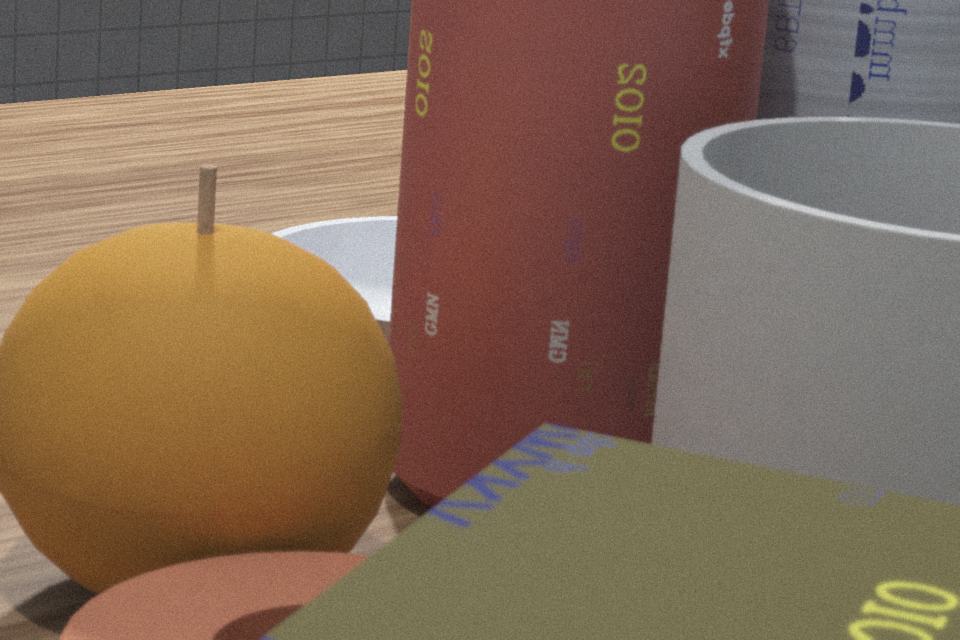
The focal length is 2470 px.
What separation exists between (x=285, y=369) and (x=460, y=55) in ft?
0.240

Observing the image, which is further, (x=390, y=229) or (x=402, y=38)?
(x=402, y=38)

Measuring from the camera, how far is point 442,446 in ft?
1.366

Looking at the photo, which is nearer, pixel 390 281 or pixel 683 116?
pixel 683 116

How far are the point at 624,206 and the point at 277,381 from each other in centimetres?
7.5

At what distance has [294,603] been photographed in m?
0.336

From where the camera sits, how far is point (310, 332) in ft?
1.172

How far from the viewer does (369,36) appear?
1010mm

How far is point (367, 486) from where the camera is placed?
0.365 m

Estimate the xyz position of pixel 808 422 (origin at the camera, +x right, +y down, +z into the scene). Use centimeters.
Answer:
(4.4, 1.4, 32.9)

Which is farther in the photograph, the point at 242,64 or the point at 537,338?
the point at 242,64

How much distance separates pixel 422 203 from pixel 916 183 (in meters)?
0.081

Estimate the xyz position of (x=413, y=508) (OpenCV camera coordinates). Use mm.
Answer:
(-12, 33, 430)

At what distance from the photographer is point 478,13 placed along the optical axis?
15.59 inches

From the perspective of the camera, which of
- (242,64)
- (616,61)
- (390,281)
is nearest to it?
(616,61)

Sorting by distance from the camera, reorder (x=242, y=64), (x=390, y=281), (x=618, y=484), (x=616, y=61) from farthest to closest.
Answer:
(x=242, y=64) → (x=390, y=281) → (x=616, y=61) → (x=618, y=484)

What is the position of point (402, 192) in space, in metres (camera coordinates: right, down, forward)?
(-0.013, -0.022, 0.421)

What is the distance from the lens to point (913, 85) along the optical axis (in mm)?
434

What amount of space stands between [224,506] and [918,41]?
15.8cm

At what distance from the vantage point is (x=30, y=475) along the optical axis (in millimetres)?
357

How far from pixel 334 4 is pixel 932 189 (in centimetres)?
62.3

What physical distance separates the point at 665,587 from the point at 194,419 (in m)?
0.125

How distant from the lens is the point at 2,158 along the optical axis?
0.664 metres
